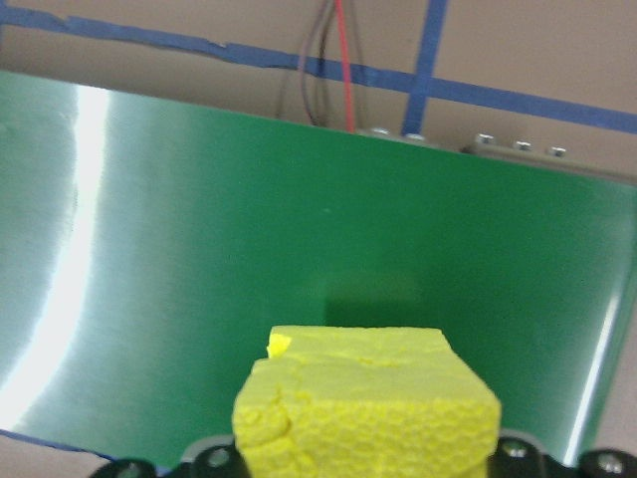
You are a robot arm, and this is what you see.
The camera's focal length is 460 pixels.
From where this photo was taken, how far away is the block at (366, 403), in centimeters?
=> 10.6 centimeters.
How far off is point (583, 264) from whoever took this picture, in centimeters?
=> 16.8 centimeters.
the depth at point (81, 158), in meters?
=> 0.178 meters.
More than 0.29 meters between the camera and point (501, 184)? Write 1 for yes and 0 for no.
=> 0
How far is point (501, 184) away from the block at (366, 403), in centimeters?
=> 10.1 centimeters.
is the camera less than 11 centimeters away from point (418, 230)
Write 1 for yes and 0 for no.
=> 0
